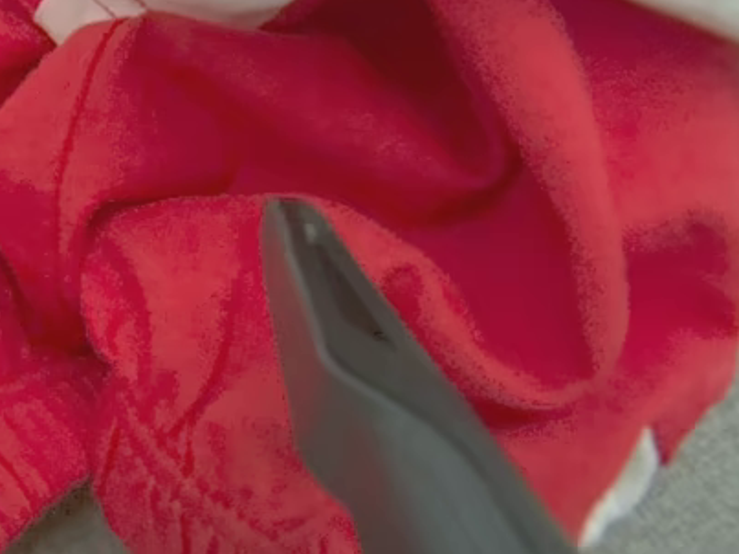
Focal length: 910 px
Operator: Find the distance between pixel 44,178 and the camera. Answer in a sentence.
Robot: Measured from the camera, pixel 44,178 is 12.6 centimetres away.
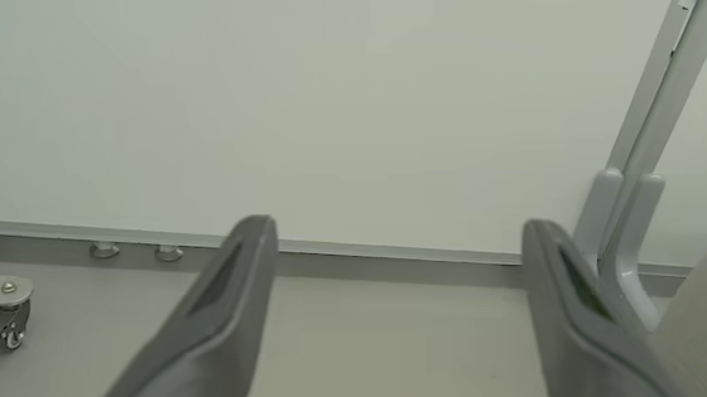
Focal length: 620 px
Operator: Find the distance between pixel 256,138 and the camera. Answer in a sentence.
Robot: Measured from the camera, pixel 256,138 is 76.5 centimetres away.
